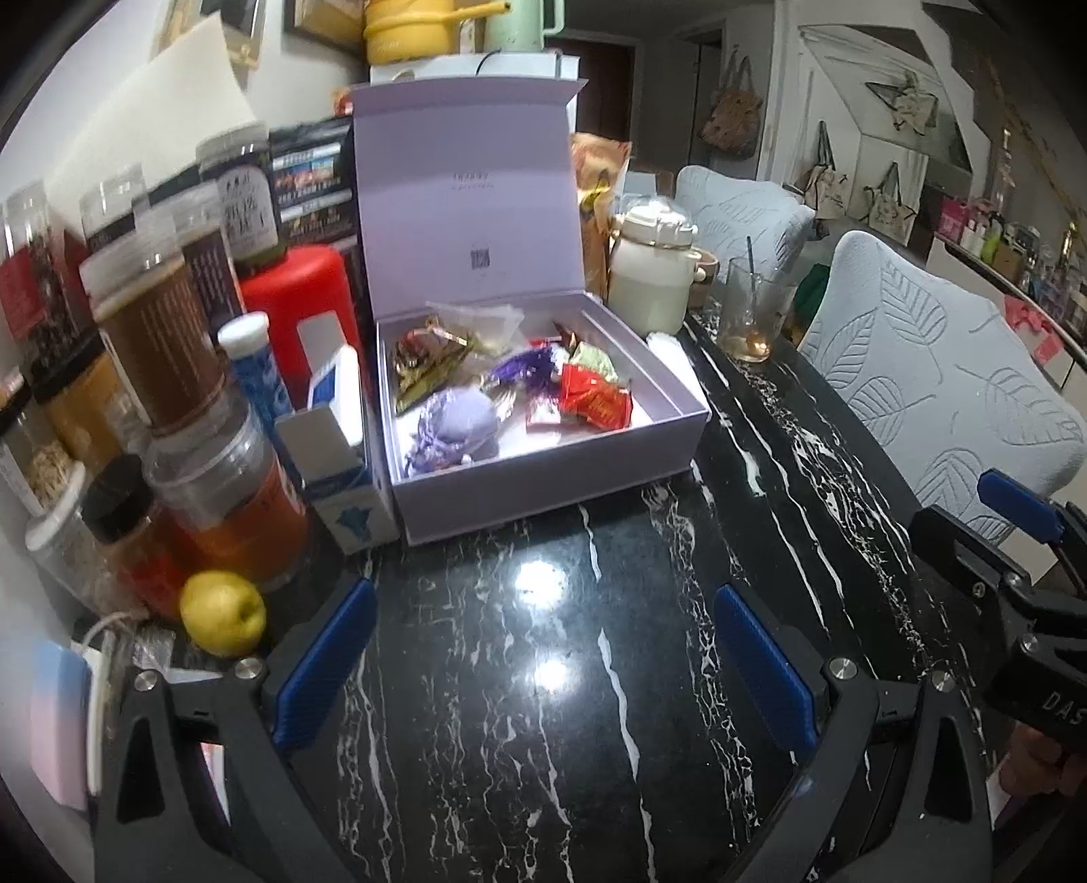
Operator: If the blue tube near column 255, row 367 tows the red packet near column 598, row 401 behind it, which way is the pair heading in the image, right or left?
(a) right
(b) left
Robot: (b)
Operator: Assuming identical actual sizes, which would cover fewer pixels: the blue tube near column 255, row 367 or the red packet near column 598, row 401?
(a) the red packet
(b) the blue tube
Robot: (a)
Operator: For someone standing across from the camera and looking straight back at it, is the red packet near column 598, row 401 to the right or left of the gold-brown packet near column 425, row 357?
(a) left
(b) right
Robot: (a)
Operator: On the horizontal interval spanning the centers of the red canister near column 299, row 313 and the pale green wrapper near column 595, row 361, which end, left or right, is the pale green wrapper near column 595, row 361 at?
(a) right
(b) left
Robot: (a)
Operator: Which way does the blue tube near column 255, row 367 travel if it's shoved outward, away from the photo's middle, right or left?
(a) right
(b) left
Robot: (b)
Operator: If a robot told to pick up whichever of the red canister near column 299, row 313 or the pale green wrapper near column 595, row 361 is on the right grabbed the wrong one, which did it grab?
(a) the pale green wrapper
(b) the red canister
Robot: (b)
